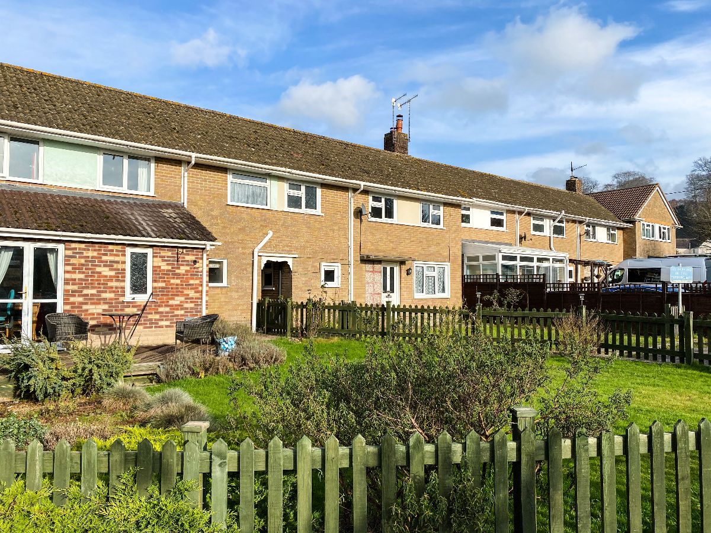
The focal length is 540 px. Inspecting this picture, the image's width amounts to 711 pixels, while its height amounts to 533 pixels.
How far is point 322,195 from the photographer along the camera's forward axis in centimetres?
2019

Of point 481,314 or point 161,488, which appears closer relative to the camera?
point 161,488

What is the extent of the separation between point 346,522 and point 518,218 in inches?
1099

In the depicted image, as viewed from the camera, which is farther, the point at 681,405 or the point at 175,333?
the point at 175,333

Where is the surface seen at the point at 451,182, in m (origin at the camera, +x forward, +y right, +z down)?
(27.23, 4.89, -4.29)

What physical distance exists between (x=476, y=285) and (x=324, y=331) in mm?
12428

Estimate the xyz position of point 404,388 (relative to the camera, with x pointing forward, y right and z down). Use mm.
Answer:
(4547, 415, 1038)

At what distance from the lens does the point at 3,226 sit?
11.7m

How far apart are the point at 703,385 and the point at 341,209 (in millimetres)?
13609

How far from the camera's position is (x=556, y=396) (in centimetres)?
456

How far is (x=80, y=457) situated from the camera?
11.1ft

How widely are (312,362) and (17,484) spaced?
8.51 ft

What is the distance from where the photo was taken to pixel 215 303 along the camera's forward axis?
16984 millimetres

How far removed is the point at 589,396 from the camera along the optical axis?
5270mm

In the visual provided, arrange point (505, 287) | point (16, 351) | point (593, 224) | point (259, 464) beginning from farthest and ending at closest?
point (593, 224) → point (505, 287) → point (16, 351) → point (259, 464)

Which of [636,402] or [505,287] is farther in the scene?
[505,287]

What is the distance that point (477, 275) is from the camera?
27.0 metres

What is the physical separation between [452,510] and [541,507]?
161cm

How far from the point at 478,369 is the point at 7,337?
37.6 feet

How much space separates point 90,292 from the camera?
13359 millimetres

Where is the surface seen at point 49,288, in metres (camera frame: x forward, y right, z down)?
(12.83, -7.32, 0.52)

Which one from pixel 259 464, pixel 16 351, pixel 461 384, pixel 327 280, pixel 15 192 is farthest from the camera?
pixel 327 280

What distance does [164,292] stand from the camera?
48.0ft
